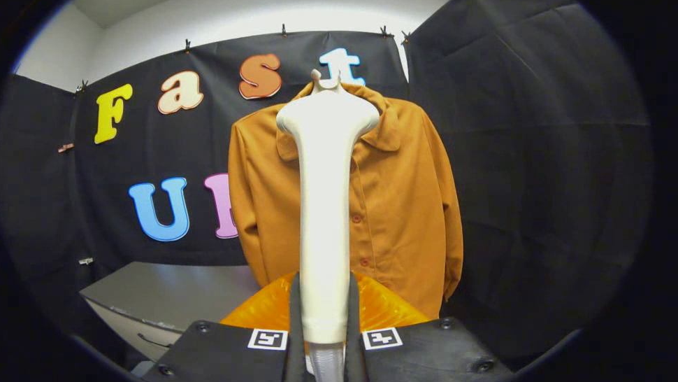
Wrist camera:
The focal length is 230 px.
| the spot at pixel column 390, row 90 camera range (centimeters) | 106 |
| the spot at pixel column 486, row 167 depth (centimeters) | 71 |
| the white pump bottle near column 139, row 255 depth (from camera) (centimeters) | not in frame |
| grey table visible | yes |
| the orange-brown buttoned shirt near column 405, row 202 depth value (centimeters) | 42 |
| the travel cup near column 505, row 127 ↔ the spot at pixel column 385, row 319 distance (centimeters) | not in the image |
